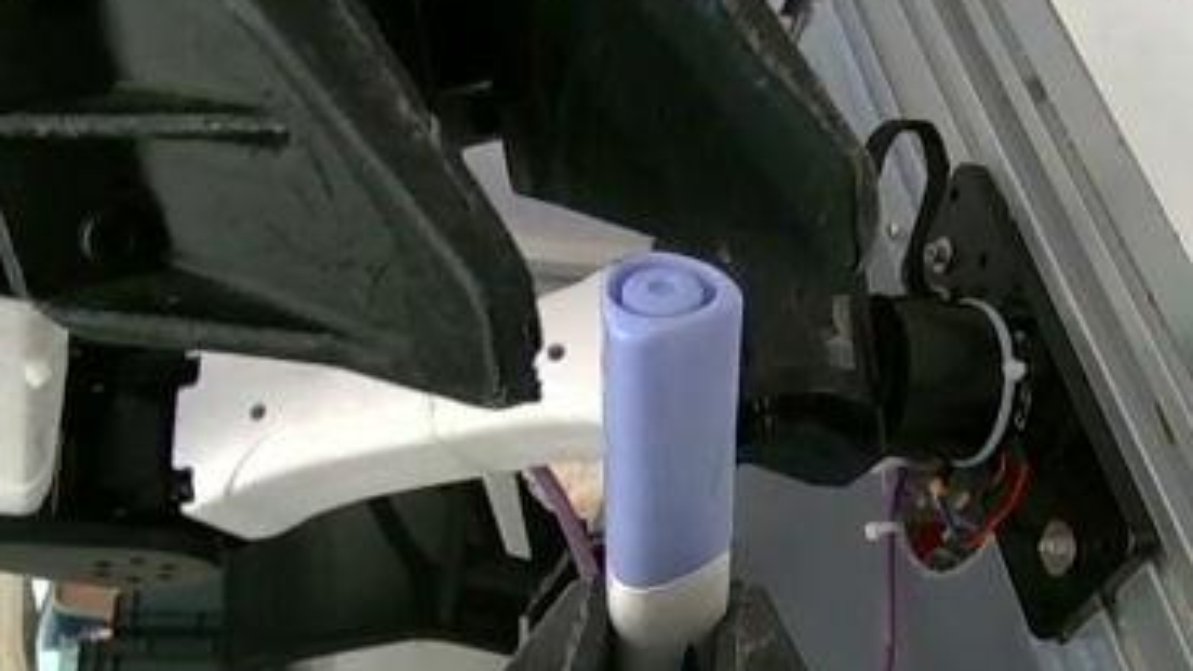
The width of the blue cap at (x=672, y=312) is 1.2 centimetres.
The blue cap at (x=672, y=312) is at a depth of 10.5 centimetres.
